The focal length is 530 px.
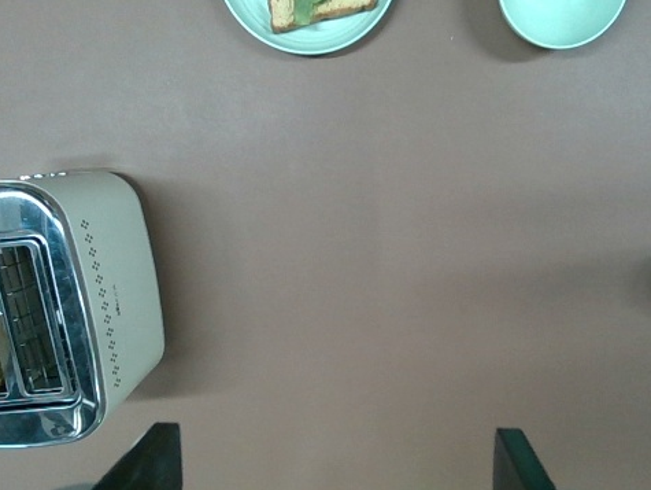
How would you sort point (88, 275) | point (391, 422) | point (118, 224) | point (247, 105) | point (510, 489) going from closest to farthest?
point (510, 489)
point (88, 275)
point (118, 224)
point (247, 105)
point (391, 422)

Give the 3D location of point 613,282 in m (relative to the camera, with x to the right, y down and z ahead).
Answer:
(0.354, 0.045, 0.622)

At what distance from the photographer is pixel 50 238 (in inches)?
18.88

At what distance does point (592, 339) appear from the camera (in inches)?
25.08

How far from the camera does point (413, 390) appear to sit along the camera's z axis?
0.669 m

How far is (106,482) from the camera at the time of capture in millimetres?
121

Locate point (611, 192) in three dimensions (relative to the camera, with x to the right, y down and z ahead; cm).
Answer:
(34.0, -6.2, 60.3)

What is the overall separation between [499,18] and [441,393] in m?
0.453

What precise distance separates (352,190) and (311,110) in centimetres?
10.2

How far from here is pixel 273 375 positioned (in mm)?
680

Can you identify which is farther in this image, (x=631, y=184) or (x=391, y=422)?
(x=391, y=422)

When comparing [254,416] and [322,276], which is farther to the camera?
[254,416]

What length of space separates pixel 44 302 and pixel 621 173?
24.52 inches

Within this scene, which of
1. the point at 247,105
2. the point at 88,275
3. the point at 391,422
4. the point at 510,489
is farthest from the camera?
the point at 391,422

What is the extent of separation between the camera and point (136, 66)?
622 mm

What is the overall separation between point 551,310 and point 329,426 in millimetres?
319

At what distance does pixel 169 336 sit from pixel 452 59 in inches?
18.78

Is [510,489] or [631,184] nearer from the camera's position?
[510,489]

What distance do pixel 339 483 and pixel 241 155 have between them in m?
0.443

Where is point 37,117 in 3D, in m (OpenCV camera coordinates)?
(-0.330, -0.146, 0.642)

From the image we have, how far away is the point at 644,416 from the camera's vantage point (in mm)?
650

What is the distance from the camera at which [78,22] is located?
61.8 cm

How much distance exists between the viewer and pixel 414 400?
0.671 metres
